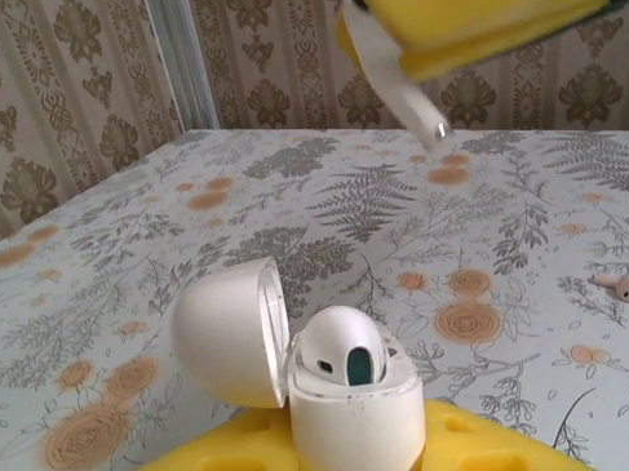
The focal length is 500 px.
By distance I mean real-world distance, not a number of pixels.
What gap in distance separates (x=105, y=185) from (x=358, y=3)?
0.570 m

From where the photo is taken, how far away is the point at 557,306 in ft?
0.973

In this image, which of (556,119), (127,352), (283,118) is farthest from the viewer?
(283,118)

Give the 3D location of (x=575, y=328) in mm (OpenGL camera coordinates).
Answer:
(151, -54, -279)

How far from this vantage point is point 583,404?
233mm

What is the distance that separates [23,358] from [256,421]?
0.318 m

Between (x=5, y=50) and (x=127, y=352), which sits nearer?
(x=127, y=352)

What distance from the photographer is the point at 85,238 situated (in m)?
0.482

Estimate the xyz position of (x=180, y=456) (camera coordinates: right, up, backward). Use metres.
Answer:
(-0.018, -0.030, -0.070)

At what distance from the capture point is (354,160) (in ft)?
1.810

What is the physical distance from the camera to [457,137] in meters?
0.570

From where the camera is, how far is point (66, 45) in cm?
58.4

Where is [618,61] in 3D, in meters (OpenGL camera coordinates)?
(0.338, 0.195, -0.538)

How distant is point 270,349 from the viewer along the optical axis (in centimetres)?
6.9

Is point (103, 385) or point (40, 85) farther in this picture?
point (40, 85)

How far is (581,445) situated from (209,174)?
1.523ft

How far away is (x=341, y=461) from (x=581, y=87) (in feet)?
2.034

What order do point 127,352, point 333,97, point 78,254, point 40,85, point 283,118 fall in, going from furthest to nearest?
point 283,118
point 333,97
point 40,85
point 78,254
point 127,352

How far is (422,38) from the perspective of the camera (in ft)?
0.262

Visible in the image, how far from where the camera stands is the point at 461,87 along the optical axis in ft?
2.034

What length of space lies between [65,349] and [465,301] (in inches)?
10.35

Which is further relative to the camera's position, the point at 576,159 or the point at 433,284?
the point at 576,159

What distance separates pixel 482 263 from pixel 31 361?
12.06 inches
